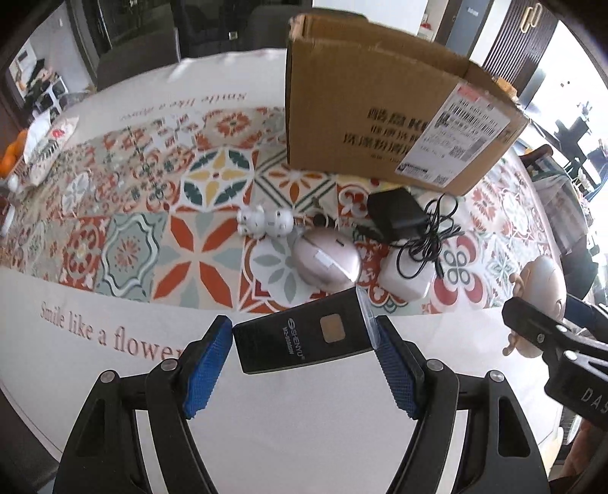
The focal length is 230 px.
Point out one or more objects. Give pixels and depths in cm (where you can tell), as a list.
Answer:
- printed bag (49,144)
- white box (410,288): 17.9 cm
- open cardboard box (384,110): 15.6 cm
- round table (266,437): 15.5 cm
- white figurine keychain (266,222): 20.0 cm
- black SHENYU flashlight (304,340): 9.6 cm

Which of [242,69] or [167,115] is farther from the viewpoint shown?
[242,69]

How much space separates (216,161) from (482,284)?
35.0 cm

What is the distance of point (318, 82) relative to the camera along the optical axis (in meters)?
0.139

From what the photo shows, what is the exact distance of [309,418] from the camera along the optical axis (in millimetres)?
163

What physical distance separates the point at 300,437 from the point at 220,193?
25.0 centimetres

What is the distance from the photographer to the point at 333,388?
174mm

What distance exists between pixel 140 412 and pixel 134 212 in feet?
0.728

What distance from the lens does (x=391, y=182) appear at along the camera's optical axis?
0.247m

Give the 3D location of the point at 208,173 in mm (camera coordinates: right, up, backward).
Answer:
(-108, 99, -244)

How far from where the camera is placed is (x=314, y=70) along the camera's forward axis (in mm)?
129

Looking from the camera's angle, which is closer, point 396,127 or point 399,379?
point 399,379

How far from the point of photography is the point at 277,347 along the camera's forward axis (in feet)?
0.323

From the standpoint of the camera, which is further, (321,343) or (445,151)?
(445,151)

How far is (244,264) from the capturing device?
20.8 centimetres

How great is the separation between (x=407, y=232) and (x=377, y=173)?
0.267 ft

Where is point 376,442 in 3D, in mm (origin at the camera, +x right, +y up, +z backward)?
(68, -166, -155)

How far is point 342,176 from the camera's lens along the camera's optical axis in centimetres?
24.9
